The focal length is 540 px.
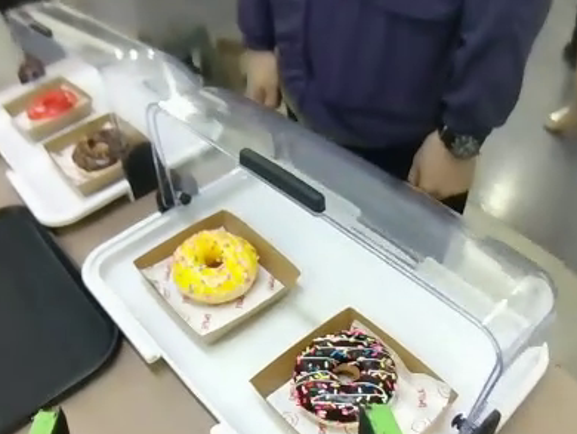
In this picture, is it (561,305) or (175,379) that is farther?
(561,305)

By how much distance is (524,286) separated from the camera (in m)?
0.364

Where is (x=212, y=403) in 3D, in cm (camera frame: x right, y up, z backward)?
(-6.8, -16.9, -46.1)

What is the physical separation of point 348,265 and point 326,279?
3.3cm

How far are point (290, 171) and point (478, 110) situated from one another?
363 millimetres

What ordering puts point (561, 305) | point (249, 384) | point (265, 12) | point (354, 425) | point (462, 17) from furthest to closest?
point (561, 305), point (265, 12), point (462, 17), point (249, 384), point (354, 425)

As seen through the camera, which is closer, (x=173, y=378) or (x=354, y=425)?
(x=354, y=425)

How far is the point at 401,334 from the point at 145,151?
0.399 m

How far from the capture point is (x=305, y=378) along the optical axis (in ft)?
1.498

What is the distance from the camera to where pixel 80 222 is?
679 millimetres

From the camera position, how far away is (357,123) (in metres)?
0.804

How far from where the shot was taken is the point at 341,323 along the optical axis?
512 mm

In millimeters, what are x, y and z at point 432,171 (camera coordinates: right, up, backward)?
(213, 69, -769)

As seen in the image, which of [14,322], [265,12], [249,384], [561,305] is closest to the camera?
[249,384]

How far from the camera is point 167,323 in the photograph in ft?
1.794

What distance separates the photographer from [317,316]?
55.3cm

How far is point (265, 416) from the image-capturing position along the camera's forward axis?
46.6cm

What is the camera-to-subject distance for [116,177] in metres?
0.725

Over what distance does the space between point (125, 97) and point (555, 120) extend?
2.141 metres

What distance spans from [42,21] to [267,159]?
1.794 feet

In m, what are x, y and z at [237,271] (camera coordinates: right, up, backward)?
(-0.053, -0.057, -0.555)

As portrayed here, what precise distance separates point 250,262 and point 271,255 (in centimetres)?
2.6

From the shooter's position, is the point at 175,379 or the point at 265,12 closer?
the point at 175,379
